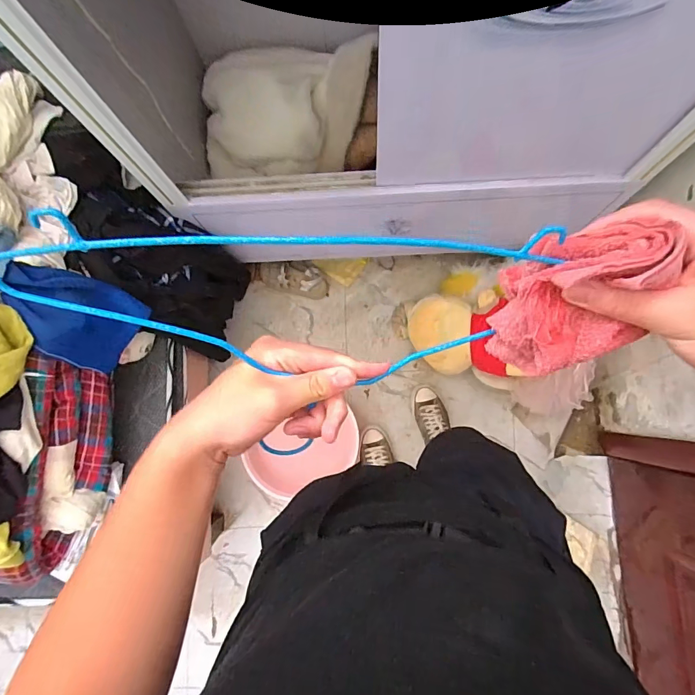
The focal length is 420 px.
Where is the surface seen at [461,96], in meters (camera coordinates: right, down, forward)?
(0.337, -0.742, 1.246)

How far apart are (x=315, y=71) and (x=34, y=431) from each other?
3.457ft

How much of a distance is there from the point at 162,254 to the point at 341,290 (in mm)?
628

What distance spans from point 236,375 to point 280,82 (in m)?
1.016

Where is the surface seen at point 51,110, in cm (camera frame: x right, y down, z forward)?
(-63.5, -50.8, 90.3)

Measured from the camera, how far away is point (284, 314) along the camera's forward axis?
146.6 cm

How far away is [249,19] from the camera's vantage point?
3.697 ft

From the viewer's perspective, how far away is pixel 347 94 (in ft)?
3.587

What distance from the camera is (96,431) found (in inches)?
36.95

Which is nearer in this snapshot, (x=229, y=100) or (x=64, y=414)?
(x=64, y=414)

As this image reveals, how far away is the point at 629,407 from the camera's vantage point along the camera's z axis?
1197mm

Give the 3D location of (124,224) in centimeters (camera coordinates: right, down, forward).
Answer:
(-51.7, -28.4, 97.8)

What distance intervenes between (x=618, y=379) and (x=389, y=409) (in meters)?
0.676

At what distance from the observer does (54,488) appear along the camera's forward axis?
2.920 ft

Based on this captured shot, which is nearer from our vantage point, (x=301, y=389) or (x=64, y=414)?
(x=301, y=389)

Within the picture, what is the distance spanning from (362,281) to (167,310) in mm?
661

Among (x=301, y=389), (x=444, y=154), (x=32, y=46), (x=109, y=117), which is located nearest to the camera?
(x=301, y=389)

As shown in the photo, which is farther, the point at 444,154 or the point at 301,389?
the point at 444,154

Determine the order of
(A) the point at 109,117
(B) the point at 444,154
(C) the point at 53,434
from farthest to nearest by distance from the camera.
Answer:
(B) the point at 444,154, (C) the point at 53,434, (A) the point at 109,117

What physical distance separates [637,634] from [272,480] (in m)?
1.193

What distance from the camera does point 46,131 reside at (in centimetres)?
89.2

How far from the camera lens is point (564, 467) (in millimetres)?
1354

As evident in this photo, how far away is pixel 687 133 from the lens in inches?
30.76
